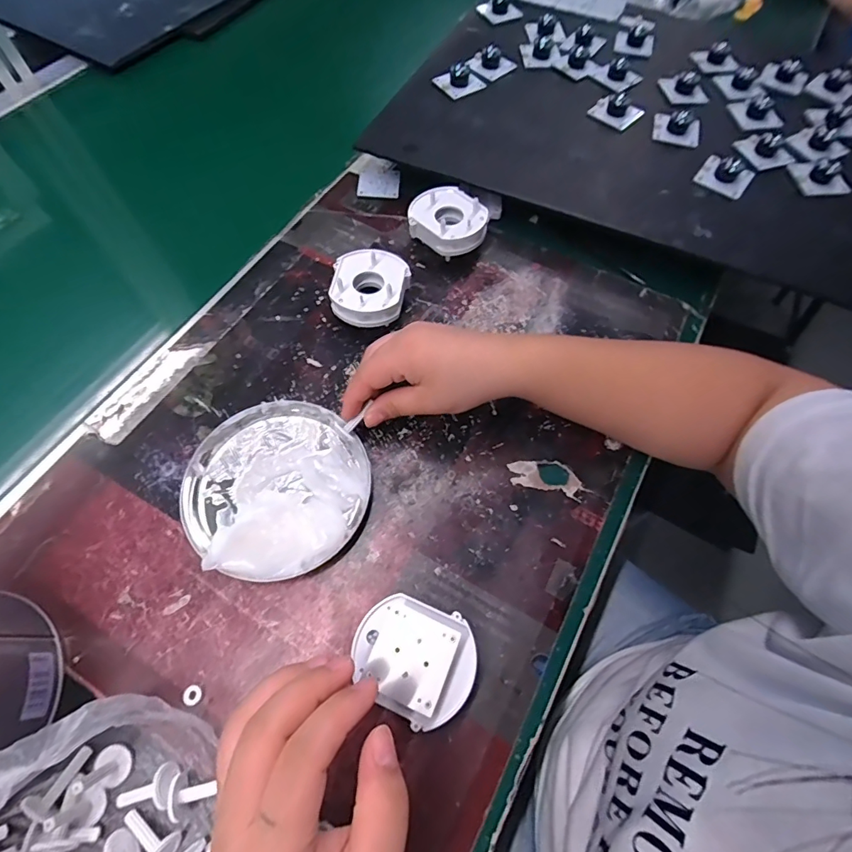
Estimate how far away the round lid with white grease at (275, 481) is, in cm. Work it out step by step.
Endpoints: (180, 491), (371, 491)
Real size ≈ 13.4 cm
Size in the image = 371 − 180 = 191 px
Focal length ≈ 460 px
Distance = focal length × real size ÷ size in the image = 460 × 13.4 ÷ 191 = 32.3 cm
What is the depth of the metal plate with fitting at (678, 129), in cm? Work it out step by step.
Endpoints: (652, 129), (700, 129)
Real size ≈ 4.8 cm
Size in the image = 700 − 652 = 48 px
Distance = focal length × real size ÷ size in the image = 460 × 4.8 ÷ 48 = 46.0 cm
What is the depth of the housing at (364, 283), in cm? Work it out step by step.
Endpoints: (328, 287), (408, 287)
Real size ≈ 6.7 cm
Size in the image = 408 − 328 = 80 px
Distance = focal length × real size ÷ size in the image = 460 × 6.7 ÷ 80 = 38.5 cm
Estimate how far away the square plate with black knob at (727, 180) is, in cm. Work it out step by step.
Endpoints: (705, 161), (747, 188)
Real size ≈ 4.8 cm
Size in the image = √((747 − 705)² + (188 − 161)²) = 50 px
Distance = focal length × real size ÷ size in the image = 460 × 4.8 ÷ 50 = 44.2 cm
